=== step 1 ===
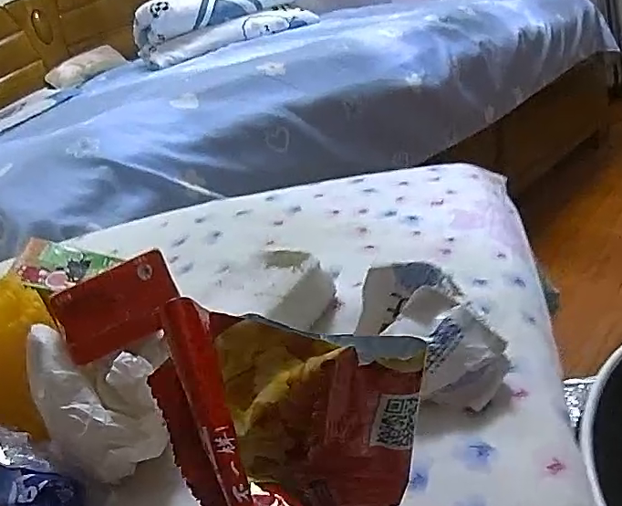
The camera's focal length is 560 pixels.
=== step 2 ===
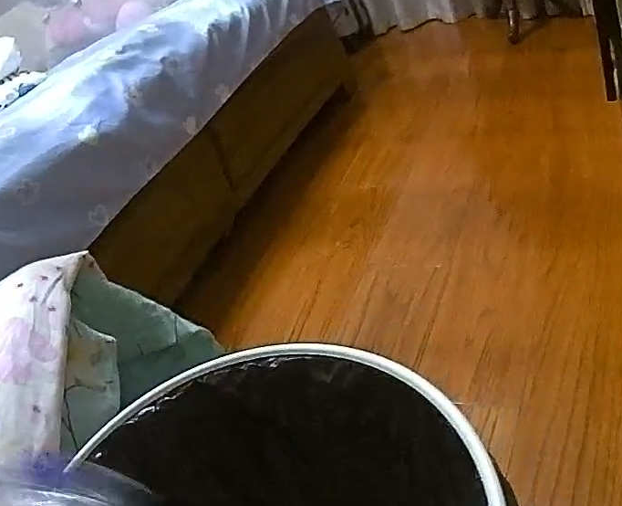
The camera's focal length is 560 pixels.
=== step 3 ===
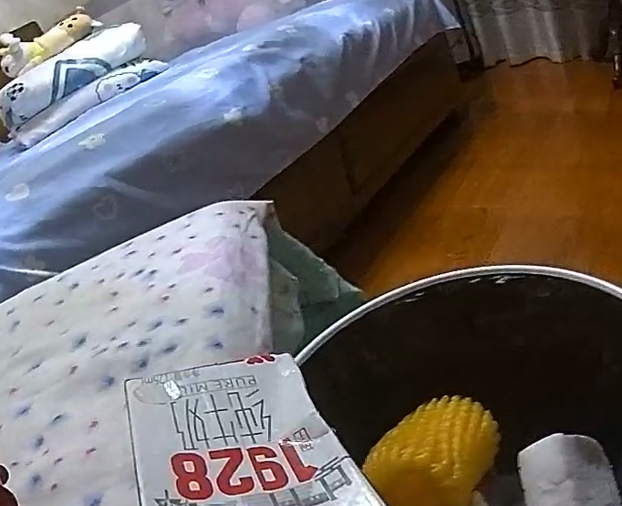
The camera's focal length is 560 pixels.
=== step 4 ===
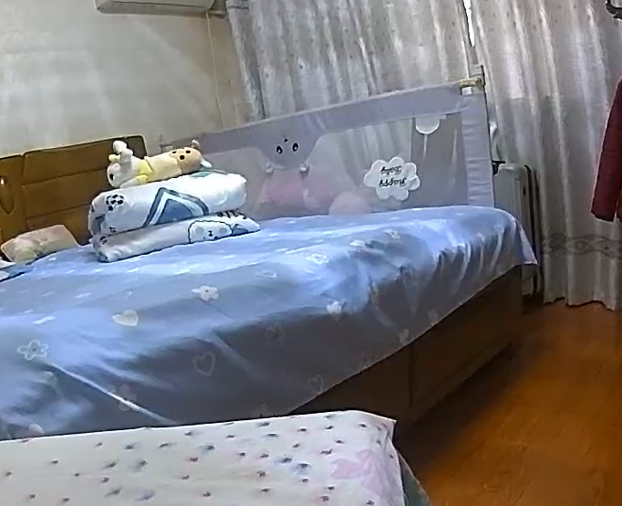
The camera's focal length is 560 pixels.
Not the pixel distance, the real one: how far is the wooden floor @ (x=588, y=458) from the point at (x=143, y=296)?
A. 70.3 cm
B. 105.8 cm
B
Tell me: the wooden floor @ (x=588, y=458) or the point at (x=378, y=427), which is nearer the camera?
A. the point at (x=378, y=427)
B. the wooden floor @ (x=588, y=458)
A
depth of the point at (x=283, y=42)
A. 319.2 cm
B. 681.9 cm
A
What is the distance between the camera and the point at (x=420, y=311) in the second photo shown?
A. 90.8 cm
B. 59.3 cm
A
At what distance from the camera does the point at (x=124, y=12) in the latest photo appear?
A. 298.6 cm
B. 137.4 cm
A
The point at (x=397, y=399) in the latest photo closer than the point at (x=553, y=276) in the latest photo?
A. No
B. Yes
B
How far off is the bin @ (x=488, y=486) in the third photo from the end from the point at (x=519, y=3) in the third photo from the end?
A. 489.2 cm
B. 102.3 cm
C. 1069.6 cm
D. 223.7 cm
D
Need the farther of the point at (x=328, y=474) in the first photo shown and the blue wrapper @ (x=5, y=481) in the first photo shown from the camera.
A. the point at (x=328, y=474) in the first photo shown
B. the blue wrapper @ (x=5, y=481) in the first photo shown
B
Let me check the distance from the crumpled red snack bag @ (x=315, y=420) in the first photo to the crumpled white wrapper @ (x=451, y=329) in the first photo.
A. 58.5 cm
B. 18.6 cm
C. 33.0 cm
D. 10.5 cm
D
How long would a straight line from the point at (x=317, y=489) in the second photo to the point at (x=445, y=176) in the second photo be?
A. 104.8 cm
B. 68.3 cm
A
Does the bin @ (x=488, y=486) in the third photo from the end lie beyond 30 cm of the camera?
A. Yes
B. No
B
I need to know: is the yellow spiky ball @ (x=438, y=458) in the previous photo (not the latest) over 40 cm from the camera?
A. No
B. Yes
A
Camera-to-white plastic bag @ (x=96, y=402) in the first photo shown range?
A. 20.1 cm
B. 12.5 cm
A
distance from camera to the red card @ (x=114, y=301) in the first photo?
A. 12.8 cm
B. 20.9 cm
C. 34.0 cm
B
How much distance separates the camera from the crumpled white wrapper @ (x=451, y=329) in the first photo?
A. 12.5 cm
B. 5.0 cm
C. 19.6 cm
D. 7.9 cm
C
